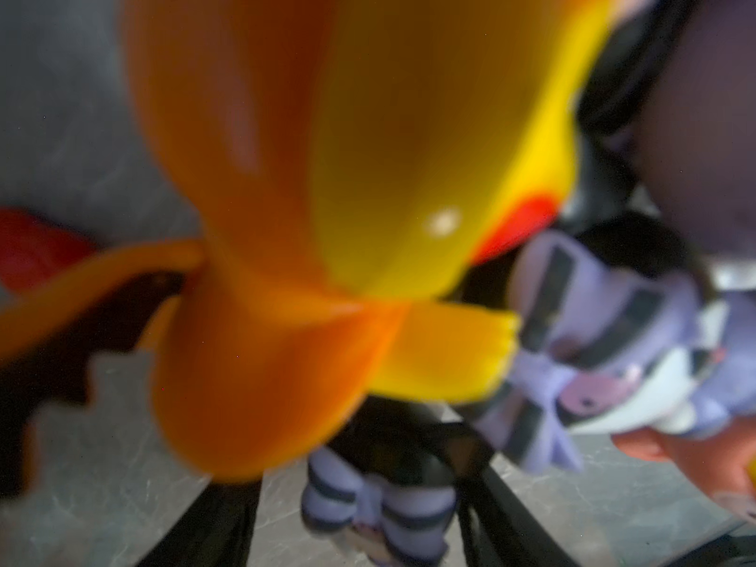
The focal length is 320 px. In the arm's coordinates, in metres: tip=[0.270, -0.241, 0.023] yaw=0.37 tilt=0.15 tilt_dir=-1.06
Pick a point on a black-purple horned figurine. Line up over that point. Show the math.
Black-purple horned figurine: pixel (376, 506)
Where the gripper would land: (359, 427)
Gap right in the image ≈ 0.004 m
Gap up in the image ≈ 0.023 m, ignoring height (the point only appears below the landing spot because of the viewpoint)
Image right, in the arm's axes = (cos(yaw), sin(yaw)) = (cos(0.37), sin(0.37)) = (0.932, 0.362)
Image up, in the arm's axes = (-sin(yaw), cos(yaw)) = (-0.362, 0.932)
Move = gap right · image right + gap up · image up = 0.004 · (0.932, 0.362) + 0.023 · (-0.362, 0.932) = (-0.005, 0.023) m
New position = tip + move = (0.270, -0.241) + (-0.005, 0.023) = (0.265, -0.218) m
Distance to move = √((-0.005)² + 0.023²) = 0.024 m
Already lined up (within 0.02 m)? 0.024 ≥ 0.02, so no
